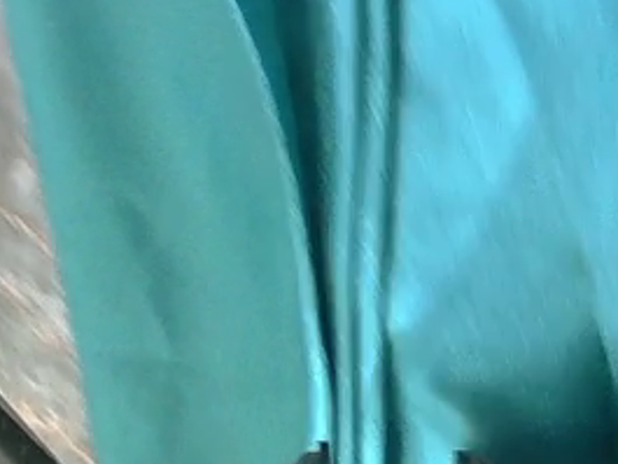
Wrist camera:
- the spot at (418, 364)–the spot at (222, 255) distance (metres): 0.047
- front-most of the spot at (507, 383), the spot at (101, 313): spot at (507, 383)
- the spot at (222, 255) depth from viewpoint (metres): 0.180
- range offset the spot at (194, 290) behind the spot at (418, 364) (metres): 0.033
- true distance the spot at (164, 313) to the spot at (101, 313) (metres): 0.019
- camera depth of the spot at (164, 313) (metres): 0.195
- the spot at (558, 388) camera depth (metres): 0.137
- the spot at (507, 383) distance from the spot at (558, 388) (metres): 0.009
